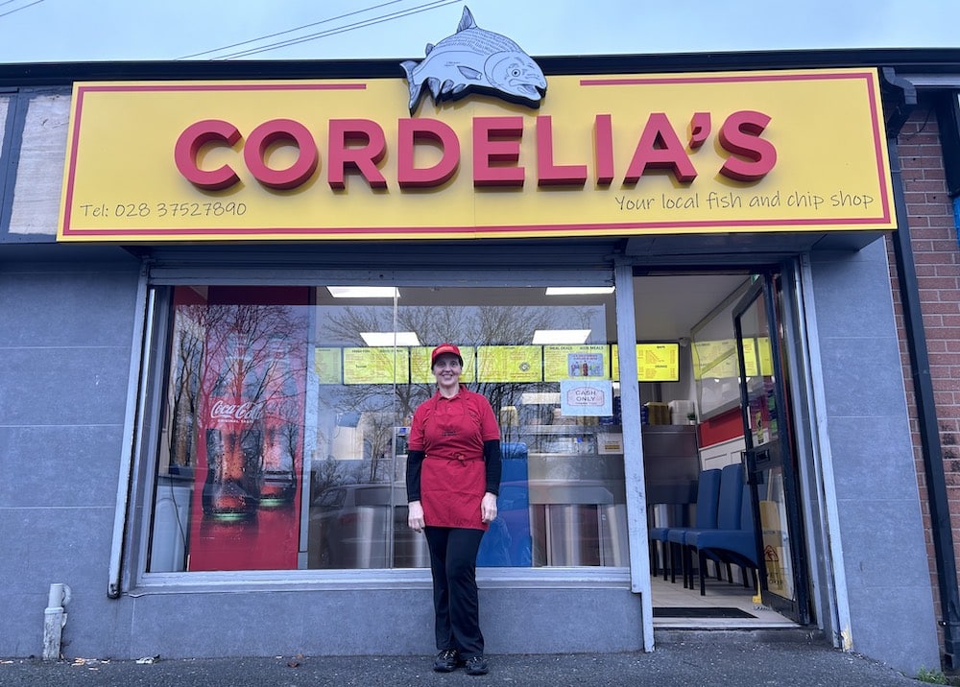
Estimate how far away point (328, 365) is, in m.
5.391
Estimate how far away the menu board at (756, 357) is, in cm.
572.3
